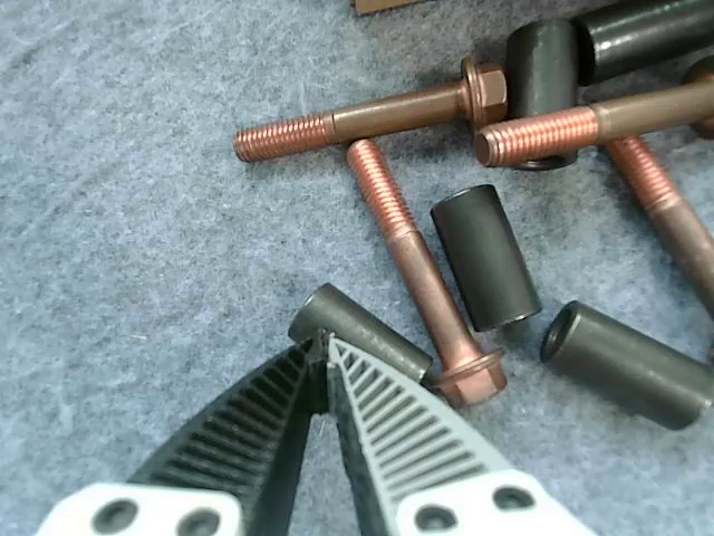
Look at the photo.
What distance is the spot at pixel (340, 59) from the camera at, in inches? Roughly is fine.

6

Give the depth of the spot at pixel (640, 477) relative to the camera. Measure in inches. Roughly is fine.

5

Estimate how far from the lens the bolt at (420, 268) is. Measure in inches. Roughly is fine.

5

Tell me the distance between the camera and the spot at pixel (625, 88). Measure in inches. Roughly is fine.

5

